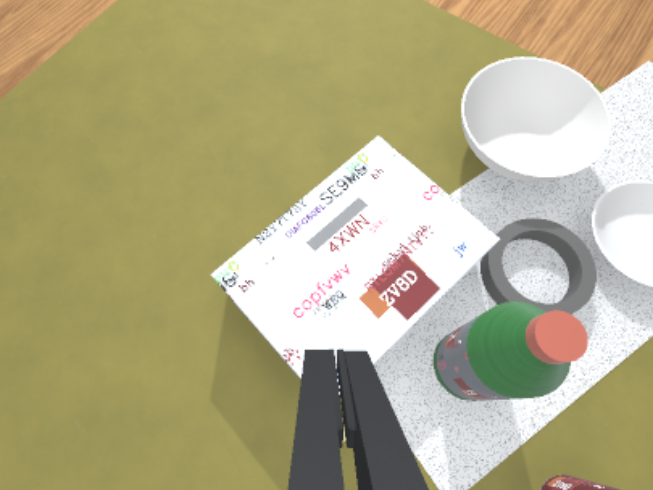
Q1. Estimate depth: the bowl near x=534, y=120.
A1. 516mm.

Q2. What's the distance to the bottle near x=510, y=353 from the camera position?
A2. 282mm.

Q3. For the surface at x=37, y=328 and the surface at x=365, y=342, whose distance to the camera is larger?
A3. The surface at x=37, y=328.

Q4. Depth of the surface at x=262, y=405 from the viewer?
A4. 407mm.

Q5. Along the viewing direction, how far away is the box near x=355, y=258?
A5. 386mm.

